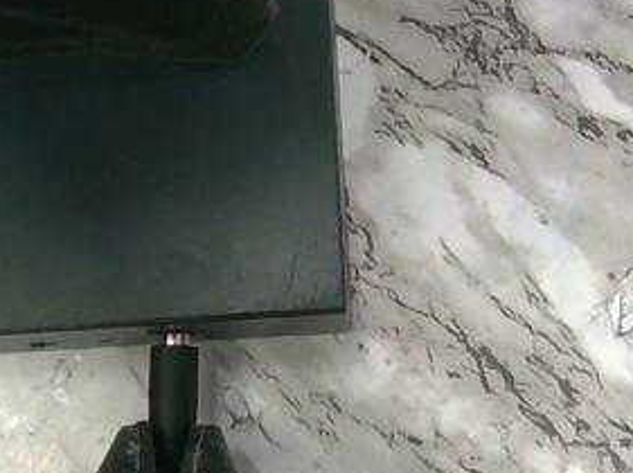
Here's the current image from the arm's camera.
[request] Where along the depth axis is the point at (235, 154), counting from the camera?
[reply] approx. 14.1 cm
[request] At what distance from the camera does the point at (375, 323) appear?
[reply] approx. 15.8 cm
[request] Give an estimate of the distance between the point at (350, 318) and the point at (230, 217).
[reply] approx. 2.7 cm
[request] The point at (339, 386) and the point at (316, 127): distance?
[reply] approx. 4.6 cm
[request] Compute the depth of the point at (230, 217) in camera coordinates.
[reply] approx. 13.9 cm
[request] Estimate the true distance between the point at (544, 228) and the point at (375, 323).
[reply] approx. 3.3 cm
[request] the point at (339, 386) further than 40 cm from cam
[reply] no
